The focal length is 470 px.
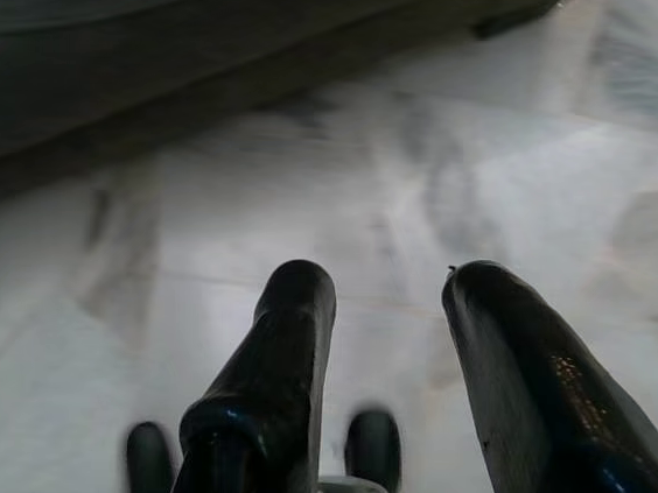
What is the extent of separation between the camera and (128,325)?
0.69 metres

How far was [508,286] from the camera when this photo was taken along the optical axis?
3.38 inches

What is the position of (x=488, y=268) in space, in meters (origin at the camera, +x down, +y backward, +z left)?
(0.004, -0.097, -0.032)

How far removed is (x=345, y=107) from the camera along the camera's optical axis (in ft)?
2.51

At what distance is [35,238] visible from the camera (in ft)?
2.54

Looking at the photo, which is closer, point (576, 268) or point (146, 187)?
point (576, 268)

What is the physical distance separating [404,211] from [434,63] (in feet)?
0.90

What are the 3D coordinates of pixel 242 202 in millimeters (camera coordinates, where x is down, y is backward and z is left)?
(-71, -751, 139)

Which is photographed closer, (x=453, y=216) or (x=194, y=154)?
(x=453, y=216)

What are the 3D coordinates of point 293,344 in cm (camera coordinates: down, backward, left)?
(1.4, -6.8, 0.5)

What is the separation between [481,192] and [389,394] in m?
0.31

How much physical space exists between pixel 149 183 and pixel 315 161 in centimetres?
27.8

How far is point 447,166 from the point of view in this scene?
0.70 metres

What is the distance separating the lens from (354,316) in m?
0.65

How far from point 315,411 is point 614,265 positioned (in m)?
0.68

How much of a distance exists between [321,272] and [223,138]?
2.412ft

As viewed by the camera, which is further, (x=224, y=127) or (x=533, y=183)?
(x=224, y=127)

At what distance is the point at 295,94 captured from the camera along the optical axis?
31.00 inches

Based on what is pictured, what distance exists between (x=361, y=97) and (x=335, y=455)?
0.54 metres

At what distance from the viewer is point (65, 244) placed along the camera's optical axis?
76.0cm

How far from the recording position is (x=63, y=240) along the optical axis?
76.3 cm
